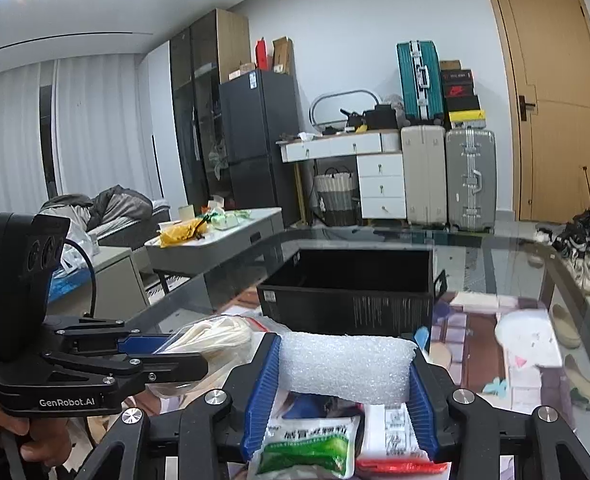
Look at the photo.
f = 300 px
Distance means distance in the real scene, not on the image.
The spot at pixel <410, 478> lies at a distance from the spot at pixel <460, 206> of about 1.98m.
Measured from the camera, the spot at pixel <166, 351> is 0.18m away.
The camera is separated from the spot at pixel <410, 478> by 0.14m.
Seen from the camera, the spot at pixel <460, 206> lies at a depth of 1.77m.
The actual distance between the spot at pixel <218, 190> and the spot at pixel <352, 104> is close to 1.56m.
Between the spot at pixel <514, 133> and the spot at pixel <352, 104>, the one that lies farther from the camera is the spot at pixel <352, 104>.
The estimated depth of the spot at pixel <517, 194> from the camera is 1.89m.
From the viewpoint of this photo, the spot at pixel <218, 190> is 2.97m away.
